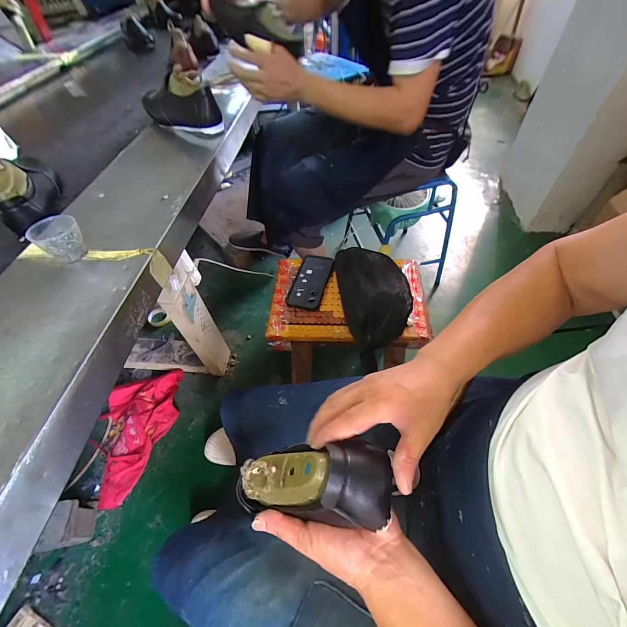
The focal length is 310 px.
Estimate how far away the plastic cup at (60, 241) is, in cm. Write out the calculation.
Endpoints: (26, 239), (75, 219)
Physical span ≈ 8.1 cm
Apparent span = √((75 − 26)² + (239 − 219)²) = 53 px
Depth = focal length × physical span ÷ apparent span = 310 × 8.1 ÷ 53 = 47.4 cm
